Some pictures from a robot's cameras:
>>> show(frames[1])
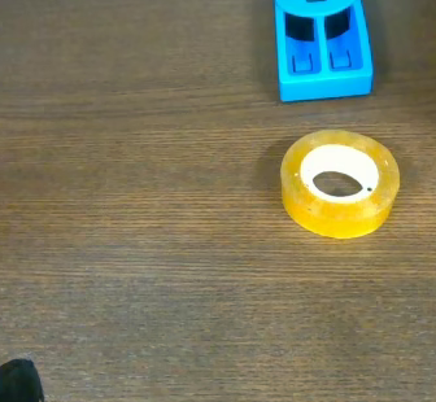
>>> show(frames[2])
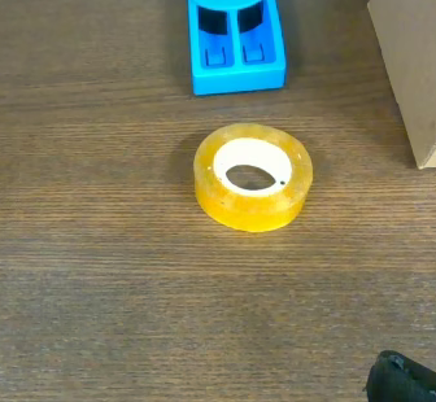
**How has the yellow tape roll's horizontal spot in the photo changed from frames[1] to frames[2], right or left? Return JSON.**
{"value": "left"}

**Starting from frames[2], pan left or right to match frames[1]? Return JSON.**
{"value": "left"}

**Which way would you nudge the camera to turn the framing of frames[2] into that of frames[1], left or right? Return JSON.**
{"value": "left"}

